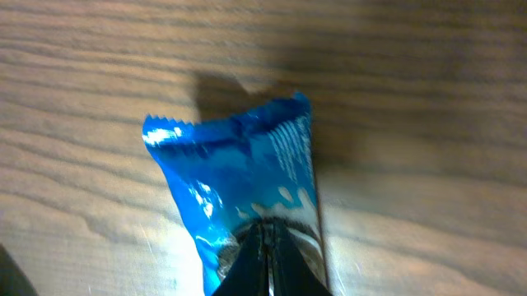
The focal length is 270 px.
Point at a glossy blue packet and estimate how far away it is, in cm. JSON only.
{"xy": [233, 160], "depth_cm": 9.6}
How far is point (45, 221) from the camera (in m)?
0.14
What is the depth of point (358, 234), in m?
0.12
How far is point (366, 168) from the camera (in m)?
0.11
